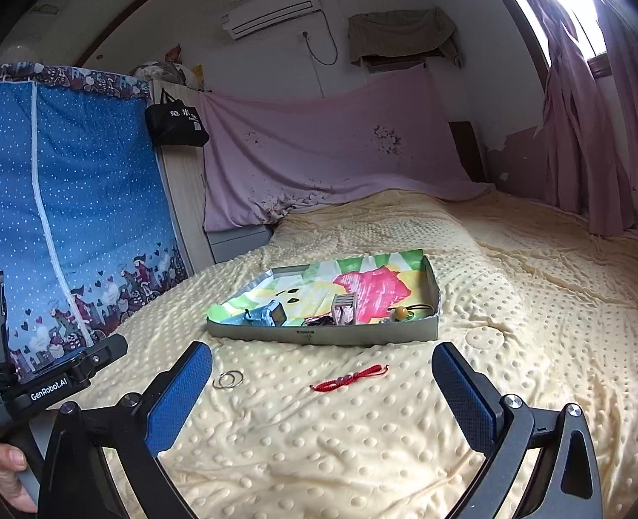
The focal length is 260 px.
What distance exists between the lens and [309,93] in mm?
1647

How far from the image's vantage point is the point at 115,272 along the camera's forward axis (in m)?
0.842

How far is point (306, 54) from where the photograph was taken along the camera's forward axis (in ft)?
5.078

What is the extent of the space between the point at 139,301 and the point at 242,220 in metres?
0.774

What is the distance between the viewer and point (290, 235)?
115.6 centimetres

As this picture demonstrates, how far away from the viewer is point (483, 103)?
122.4 cm

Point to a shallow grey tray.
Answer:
(318,335)

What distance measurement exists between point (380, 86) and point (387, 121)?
29.0 cm

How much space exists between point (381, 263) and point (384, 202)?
83.5cm

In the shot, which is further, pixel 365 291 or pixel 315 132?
pixel 315 132

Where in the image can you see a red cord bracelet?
(350, 377)

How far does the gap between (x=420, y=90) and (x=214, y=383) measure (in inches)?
78.23

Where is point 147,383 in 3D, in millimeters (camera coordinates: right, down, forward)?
(-242, 171, 279)

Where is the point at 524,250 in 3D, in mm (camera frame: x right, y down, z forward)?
(551, -31, 545)

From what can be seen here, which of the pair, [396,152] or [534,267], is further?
[396,152]

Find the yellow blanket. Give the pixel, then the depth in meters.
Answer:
(530, 323), 0.258 meters

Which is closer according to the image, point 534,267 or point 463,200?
point 534,267

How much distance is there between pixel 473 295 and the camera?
35.0cm

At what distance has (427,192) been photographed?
1288 millimetres

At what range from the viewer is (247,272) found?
0.689m
